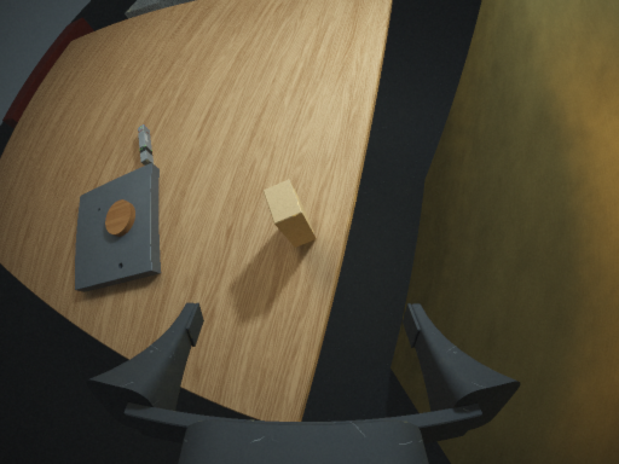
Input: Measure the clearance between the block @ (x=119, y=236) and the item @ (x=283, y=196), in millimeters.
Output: 175 mm
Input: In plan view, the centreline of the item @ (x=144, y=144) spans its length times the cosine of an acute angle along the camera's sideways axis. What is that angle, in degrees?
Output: 67°
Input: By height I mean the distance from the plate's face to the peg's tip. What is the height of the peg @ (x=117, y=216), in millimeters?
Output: 11 mm
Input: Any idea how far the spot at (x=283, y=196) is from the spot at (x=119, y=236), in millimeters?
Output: 260 mm
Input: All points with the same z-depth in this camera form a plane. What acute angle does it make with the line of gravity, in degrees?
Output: 70°
